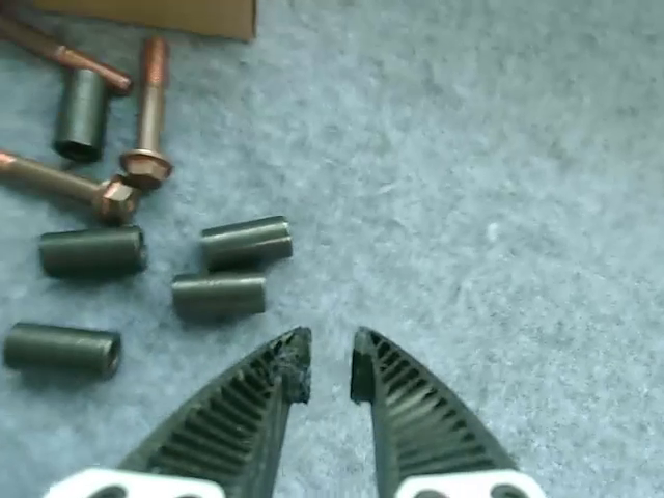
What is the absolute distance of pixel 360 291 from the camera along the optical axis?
0.203m

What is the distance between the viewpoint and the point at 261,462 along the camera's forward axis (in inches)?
3.38

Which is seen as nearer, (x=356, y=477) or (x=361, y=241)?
(x=356, y=477)

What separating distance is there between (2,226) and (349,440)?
0.525 ft

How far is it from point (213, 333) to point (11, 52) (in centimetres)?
15.3

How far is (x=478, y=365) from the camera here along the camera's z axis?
204 mm

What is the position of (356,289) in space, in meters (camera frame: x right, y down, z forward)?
(0.005, 0.018, 0.202)

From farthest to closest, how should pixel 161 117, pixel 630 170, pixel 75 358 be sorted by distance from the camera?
1. pixel 630 170
2. pixel 161 117
3. pixel 75 358

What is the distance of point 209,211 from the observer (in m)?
0.200

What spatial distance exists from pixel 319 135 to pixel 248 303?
8.9cm

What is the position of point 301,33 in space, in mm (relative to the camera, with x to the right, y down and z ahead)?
(-21, -108, 235)

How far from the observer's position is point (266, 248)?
0.186 meters

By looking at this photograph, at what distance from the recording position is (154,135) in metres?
0.195

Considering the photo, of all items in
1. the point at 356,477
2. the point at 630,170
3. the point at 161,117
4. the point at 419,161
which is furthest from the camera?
the point at 630,170

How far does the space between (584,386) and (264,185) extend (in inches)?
6.64

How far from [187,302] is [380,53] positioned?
15.7cm

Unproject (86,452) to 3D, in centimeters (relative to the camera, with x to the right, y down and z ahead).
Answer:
(-9.3, 7.3, 16.8)

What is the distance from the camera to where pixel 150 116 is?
19.8cm

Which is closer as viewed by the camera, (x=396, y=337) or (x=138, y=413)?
(x=138, y=413)

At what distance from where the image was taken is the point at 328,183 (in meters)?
0.214

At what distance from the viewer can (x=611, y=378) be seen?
0.213 meters

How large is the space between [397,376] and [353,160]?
13.5 centimetres
